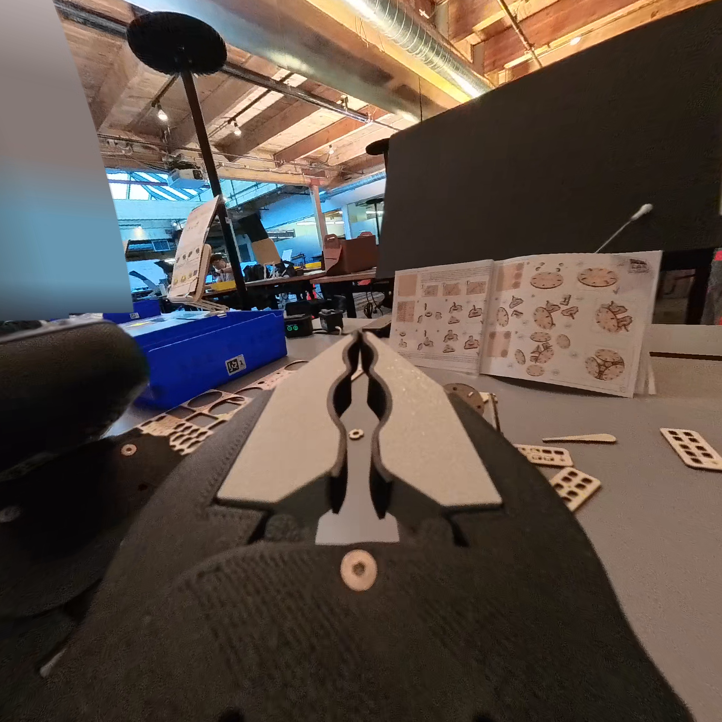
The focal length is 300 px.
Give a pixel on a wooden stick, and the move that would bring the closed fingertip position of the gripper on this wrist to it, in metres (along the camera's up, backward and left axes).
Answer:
(582,439), offset (-0.086, -0.127, -0.204)

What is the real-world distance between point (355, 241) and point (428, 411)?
2.585m

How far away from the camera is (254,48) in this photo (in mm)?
2403

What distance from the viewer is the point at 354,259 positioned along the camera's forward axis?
250.3 centimetres

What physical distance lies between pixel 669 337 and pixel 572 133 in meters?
0.342

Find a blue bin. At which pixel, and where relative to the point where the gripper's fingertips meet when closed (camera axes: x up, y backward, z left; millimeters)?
(211, 351), offset (2, -375, 261)

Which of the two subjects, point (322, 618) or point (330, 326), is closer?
point (322, 618)

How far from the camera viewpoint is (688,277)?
2.732 m

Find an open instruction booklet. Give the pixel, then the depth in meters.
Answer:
[519,320], 0.408 meters

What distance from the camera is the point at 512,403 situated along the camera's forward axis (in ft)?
1.180

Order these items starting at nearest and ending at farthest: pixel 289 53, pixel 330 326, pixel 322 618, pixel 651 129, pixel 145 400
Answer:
pixel 322 618, pixel 651 129, pixel 145 400, pixel 330 326, pixel 289 53

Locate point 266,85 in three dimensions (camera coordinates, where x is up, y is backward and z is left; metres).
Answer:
(3.323, -3.659, 1.142)

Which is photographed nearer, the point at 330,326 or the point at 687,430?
the point at 687,430

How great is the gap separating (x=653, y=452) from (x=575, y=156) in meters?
0.386

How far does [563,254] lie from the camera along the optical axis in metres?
0.387

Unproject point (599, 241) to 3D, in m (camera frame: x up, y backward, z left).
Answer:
(0.154, -0.391, -0.308)

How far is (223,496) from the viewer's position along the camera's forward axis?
2.55 inches

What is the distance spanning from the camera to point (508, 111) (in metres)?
0.459

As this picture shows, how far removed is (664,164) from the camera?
361 millimetres

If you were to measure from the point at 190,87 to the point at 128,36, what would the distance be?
249 millimetres

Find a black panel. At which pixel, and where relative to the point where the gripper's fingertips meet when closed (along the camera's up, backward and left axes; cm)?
(547, 176), offset (24.6, -27.4, -26.2)
